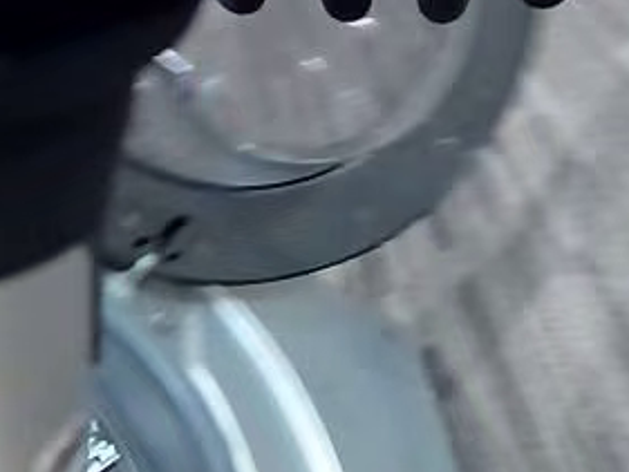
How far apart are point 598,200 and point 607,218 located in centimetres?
2.7

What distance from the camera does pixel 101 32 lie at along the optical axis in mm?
72

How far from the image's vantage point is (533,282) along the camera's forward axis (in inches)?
28.49

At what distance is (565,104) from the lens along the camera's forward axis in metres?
0.792

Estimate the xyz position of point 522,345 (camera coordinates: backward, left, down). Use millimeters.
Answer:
(-707, -213, 113)

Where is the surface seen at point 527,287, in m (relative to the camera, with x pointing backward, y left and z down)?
(-0.731, -0.226, 0.056)

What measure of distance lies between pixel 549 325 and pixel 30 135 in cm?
67.1

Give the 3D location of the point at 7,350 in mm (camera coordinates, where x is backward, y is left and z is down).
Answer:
(-117, 45, 16)

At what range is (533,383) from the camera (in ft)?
2.220

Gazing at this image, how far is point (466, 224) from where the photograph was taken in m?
0.840

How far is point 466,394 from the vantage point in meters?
0.738

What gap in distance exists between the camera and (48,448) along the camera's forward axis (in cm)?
15.3

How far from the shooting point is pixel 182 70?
0.404 m

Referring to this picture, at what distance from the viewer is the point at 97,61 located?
7.5cm

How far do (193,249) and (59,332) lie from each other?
0.317 meters

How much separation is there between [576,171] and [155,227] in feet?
1.617
